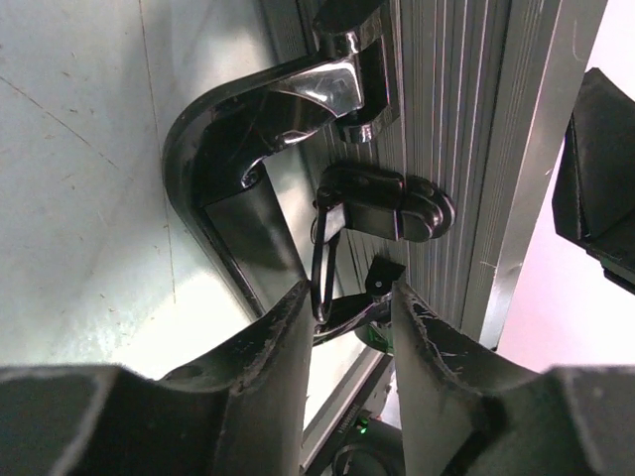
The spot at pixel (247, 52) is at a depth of 13.8 centimetres.
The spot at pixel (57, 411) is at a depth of 3.3 centimetres.
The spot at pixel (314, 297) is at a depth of 15.6 centimetres.
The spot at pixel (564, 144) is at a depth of 17.9 centimetres.
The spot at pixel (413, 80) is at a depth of 12.0 centimetres.
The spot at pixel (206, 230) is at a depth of 12.5 centimetres.
